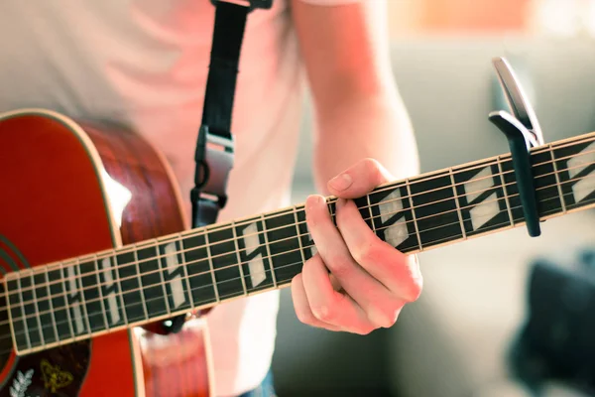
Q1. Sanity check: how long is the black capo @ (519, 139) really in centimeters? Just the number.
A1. 10.7

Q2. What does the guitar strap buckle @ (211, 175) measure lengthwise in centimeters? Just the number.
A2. 7.4

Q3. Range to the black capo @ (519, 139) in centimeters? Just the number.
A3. 48.0

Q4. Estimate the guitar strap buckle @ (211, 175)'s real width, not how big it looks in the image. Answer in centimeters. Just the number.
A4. 2.6

